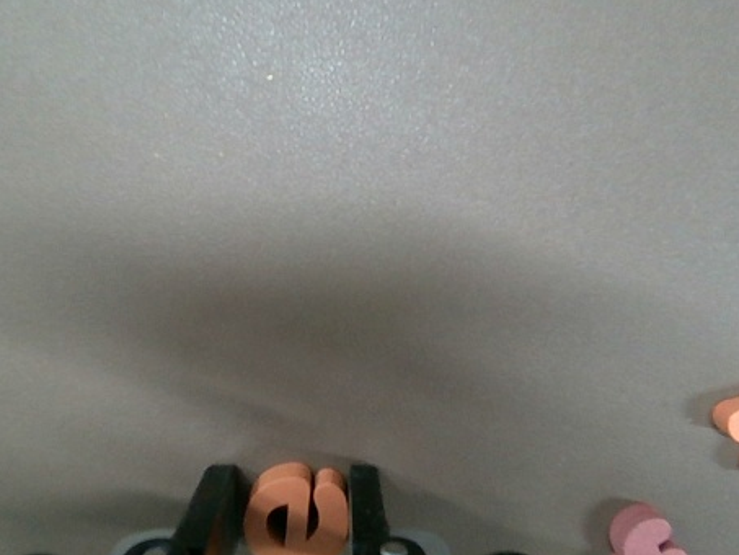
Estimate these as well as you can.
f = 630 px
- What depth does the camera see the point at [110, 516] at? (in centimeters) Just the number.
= 15.5
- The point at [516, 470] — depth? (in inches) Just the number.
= 6.3
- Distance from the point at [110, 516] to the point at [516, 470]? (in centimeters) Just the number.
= 10.2
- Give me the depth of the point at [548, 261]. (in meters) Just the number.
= 0.152
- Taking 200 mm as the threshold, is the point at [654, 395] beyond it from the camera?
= Nope
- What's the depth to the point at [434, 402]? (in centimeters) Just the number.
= 15.5
